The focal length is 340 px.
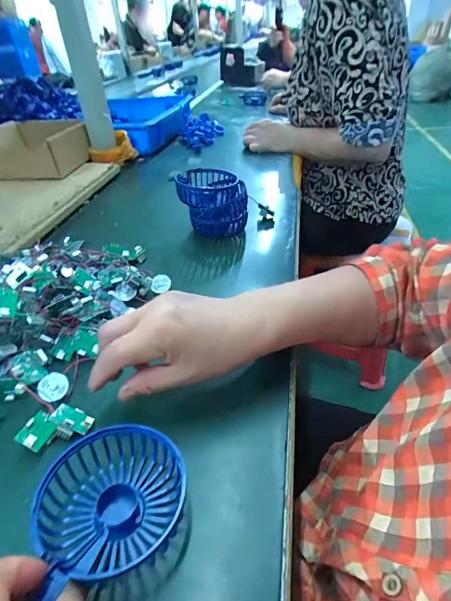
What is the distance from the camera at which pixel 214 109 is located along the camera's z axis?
43.06 inches

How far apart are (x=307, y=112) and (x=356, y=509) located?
72.9 cm

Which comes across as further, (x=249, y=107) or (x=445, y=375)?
(x=249, y=107)

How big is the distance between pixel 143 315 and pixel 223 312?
0.062 m

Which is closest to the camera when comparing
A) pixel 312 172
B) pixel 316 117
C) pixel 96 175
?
pixel 96 175

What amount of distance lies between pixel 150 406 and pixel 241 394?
0.080 m

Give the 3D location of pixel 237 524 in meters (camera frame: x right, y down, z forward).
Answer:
(0.008, 0.149, 0.228)

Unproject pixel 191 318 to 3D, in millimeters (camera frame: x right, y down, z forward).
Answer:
(-25, 13, 252)

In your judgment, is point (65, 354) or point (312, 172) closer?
point (65, 354)

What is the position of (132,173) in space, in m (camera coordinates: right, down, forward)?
(-0.193, -0.263, 0.715)

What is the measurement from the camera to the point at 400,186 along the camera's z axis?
0.812m

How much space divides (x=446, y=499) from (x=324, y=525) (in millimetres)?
149

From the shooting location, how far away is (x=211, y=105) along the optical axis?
3.615 ft

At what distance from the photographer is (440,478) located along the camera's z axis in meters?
0.230

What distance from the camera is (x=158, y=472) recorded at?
0.815 feet

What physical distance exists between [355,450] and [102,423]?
23.1cm

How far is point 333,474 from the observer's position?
37.3cm

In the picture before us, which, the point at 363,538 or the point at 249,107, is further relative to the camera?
the point at 249,107

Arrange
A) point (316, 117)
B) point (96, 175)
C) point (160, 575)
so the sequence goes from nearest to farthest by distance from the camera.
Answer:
point (160, 575) → point (96, 175) → point (316, 117)

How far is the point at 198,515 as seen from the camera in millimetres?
231

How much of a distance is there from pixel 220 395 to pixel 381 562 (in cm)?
16.3

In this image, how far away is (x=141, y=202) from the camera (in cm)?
65.7

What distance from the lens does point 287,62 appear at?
1522 millimetres
